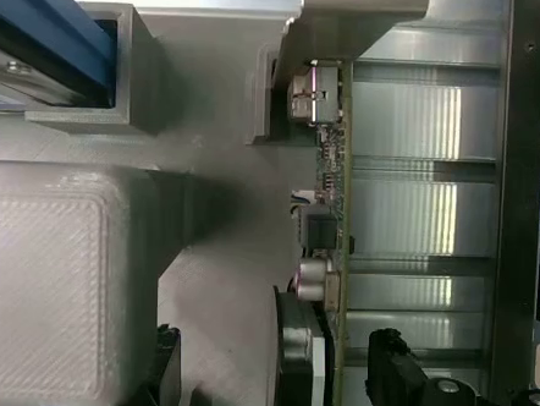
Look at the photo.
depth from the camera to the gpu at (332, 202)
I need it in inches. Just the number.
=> 5.0
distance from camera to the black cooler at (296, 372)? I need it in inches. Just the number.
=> 4.7
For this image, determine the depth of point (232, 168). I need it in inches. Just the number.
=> 7.5
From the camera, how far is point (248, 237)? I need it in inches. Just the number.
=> 7.6
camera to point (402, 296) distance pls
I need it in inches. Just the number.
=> 8.0
